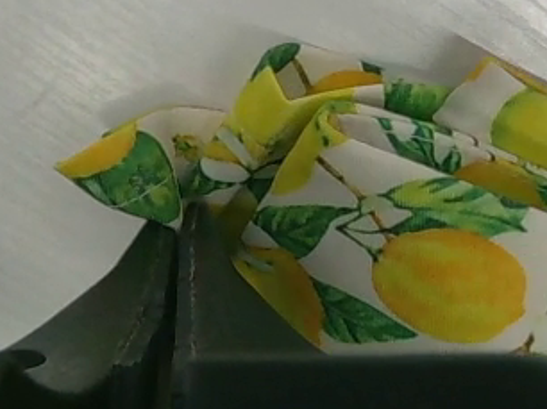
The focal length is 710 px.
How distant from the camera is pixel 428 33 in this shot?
0.437 feet

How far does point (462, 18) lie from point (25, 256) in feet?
0.346

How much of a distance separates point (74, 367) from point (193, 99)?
0.079m

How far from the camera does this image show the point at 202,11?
13.2cm

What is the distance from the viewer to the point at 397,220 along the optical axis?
132mm

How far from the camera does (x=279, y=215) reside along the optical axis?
0.134 m

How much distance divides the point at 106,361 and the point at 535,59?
10.0 centimetres

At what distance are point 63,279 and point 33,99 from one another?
0.043m

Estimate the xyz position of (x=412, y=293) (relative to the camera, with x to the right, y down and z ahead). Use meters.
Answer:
(0.025, 0.016, 0.135)

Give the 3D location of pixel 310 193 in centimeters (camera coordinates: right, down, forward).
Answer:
(0.7, -0.2, 13.2)

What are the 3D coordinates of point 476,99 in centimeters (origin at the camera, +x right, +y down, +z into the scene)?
(3.7, -2.0, 13.3)

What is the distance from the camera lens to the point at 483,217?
0.430 feet

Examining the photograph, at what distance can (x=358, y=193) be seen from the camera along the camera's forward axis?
0.429 feet

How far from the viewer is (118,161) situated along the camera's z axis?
0.133 meters

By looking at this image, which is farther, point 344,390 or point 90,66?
point 90,66

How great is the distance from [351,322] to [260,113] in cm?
4.3

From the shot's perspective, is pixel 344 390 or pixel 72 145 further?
pixel 72 145

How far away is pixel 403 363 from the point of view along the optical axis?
35mm

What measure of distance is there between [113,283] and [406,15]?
0.240 feet

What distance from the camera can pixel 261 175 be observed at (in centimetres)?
13.8

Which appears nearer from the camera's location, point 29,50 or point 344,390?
point 344,390
